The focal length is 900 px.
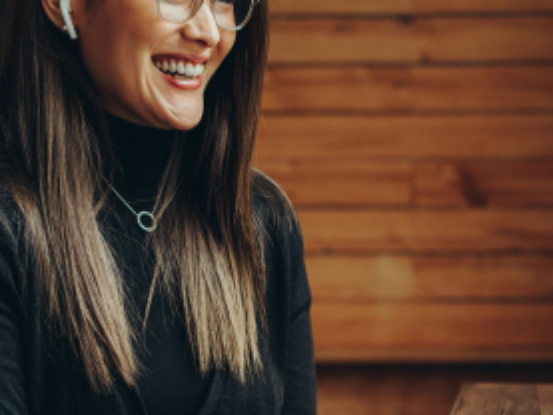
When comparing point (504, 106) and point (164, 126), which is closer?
point (164, 126)

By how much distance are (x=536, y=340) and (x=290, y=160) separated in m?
0.79

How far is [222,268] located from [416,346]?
4.11 feet

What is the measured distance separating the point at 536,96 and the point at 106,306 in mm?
1556

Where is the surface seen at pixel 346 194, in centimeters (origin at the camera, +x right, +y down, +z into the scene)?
(18, -3, 233)

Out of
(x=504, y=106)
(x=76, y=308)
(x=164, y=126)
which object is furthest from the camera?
(x=504, y=106)

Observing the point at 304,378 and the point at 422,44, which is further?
the point at 422,44

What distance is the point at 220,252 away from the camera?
1167 millimetres

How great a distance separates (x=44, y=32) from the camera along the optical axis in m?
1.11

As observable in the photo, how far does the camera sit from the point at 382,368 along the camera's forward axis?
229 cm

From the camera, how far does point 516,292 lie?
7.38 ft

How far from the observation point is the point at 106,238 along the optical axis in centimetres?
109

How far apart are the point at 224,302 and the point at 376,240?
1252 millimetres

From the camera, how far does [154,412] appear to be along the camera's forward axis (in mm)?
1043

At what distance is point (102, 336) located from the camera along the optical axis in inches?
38.8

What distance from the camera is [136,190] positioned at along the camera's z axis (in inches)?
45.6

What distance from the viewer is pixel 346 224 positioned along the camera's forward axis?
7.65ft

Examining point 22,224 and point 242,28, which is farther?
point 242,28

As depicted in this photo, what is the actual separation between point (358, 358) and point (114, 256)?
128cm

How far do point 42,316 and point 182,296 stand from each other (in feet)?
0.56

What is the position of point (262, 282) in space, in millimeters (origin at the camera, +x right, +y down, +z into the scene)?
(-17, 101, 1212)

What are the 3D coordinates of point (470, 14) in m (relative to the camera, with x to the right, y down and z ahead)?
(0.50, -0.50, 2.27)

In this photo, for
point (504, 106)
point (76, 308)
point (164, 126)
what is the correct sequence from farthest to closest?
point (504, 106) > point (164, 126) > point (76, 308)
